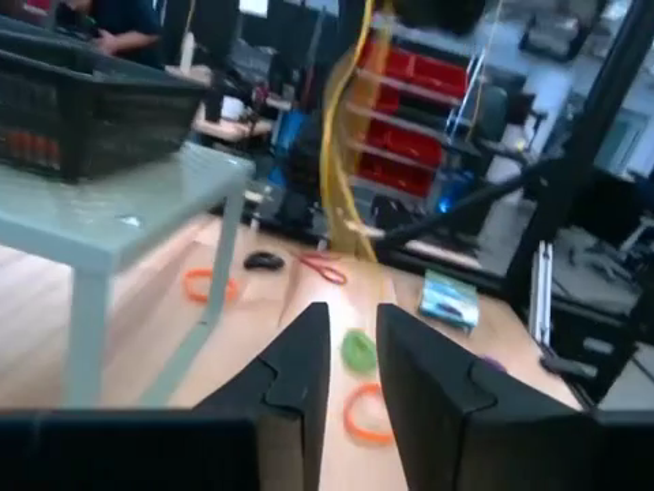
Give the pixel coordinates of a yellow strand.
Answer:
(345,150)

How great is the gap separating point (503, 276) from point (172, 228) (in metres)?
0.642

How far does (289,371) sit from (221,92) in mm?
2062

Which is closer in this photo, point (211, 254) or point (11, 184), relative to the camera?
point (11, 184)

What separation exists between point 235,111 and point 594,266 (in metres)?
3.584

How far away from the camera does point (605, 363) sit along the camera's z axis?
0.709 meters

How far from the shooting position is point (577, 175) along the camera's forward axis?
63.1cm

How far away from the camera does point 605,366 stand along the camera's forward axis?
27.96 inches

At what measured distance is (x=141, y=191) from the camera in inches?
9.18

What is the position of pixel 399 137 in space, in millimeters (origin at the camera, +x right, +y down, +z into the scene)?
(690, -1035, 4246)

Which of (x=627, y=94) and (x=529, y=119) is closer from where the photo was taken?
(x=627, y=94)

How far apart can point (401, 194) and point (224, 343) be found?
4071 mm

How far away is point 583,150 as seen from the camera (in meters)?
0.620

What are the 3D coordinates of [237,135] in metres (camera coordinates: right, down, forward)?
(-0.388, -0.473, 1.898)

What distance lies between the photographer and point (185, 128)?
1.042 ft

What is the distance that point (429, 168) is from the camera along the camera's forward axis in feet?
13.763

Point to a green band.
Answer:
[357,351]

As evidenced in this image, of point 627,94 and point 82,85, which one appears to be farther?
point 627,94

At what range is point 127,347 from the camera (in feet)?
1.145
